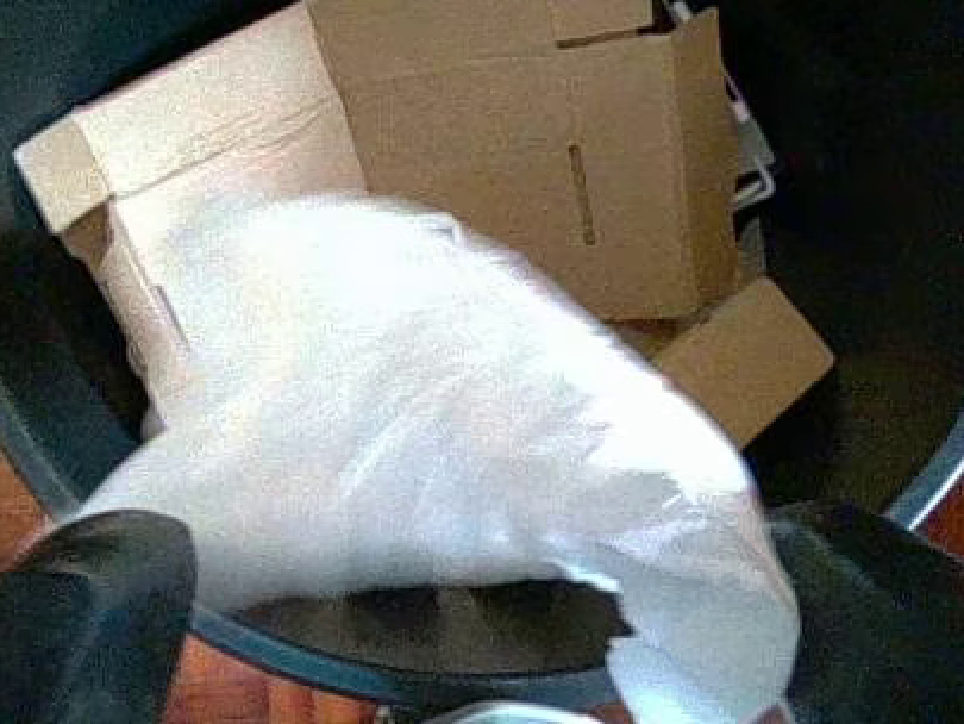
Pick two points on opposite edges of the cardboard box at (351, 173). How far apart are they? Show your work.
True span ≈ 24.1 cm
Edges: (46, 220), (728, 116)
Span in the image = √((728 - 46)² + (220 - 116)²) = 690 px
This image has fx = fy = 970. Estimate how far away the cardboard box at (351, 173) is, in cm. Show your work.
Distance from the camera = focal length × true span / span in the image = 970 × 24.1 / 690 = 33.9 cm
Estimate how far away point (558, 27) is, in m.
0.329
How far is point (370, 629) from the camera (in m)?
0.266
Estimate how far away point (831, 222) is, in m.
0.347
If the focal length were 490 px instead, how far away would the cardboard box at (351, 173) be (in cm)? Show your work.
Distance from the camera = focal length × true span / span in the image = 490 × 24.1 / 690 = 17.1 cm
